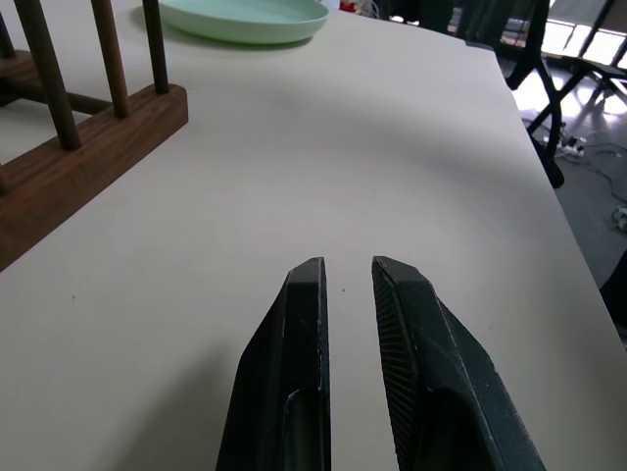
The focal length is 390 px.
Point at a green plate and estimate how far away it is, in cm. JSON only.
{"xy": [220, 24], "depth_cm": 34.0}
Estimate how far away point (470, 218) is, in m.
0.204
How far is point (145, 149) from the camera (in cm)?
20.1
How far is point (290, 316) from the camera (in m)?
0.071
